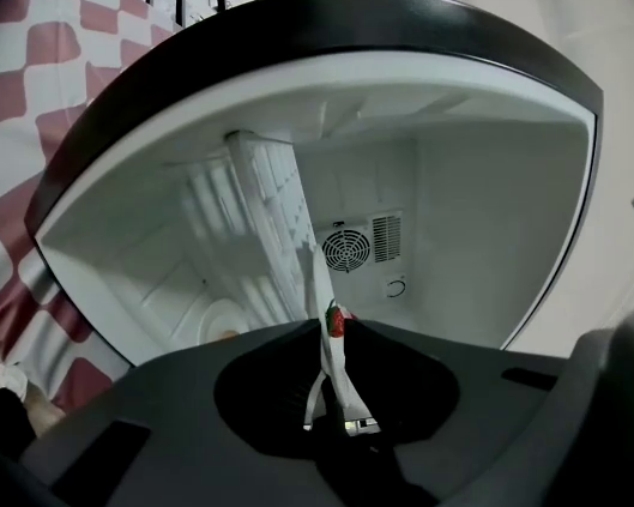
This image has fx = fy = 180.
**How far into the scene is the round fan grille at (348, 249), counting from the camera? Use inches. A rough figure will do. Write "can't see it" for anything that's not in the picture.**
11 inches

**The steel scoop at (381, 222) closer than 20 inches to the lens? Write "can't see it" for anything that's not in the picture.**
can't see it

